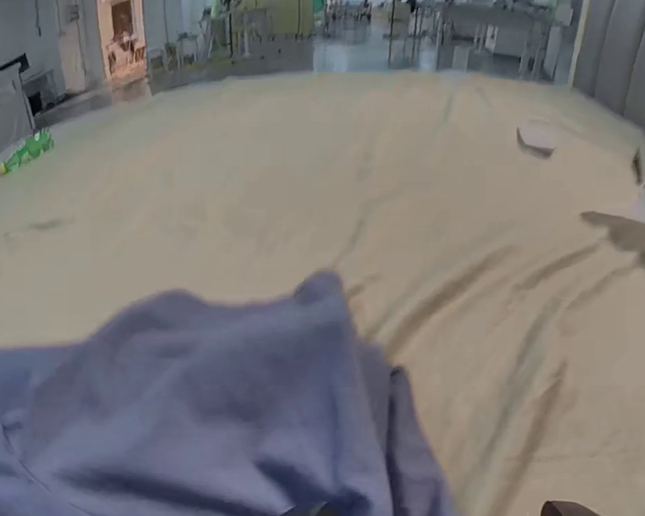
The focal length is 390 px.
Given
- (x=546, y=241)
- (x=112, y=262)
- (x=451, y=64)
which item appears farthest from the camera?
(x=451, y=64)

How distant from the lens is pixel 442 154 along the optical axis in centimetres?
45.5

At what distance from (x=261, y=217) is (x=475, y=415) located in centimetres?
26.0

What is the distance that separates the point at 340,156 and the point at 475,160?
160 millimetres

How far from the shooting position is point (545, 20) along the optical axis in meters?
2.572

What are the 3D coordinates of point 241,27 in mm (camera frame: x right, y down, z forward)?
(-1416, -3439, 5311)

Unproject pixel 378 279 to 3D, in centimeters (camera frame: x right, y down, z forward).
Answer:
(3.9, 1.5, 27.6)

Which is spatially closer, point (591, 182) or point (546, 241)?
point (546, 241)

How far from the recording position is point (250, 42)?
17.393ft

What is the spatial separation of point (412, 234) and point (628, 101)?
690 mm

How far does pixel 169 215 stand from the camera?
0.396 m

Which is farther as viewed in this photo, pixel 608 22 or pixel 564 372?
pixel 608 22

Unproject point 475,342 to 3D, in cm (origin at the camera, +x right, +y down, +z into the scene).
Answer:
(9.2, 5.0, 21.8)

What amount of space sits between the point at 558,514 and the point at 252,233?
309 millimetres

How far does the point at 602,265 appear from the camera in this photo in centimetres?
26.5

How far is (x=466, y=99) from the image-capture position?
690 mm

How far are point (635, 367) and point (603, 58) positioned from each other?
34.58 inches

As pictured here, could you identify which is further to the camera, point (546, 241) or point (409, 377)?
point (546, 241)

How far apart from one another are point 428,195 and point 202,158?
31.0 cm

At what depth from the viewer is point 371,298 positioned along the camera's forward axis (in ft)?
0.858

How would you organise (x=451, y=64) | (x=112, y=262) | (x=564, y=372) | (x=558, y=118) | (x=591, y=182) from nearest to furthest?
(x=564, y=372), (x=112, y=262), (x=591, y=182), (x=558, y=118), (x=451, y=64)

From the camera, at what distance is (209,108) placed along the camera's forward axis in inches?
29.98

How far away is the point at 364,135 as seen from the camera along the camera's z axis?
0.524 m
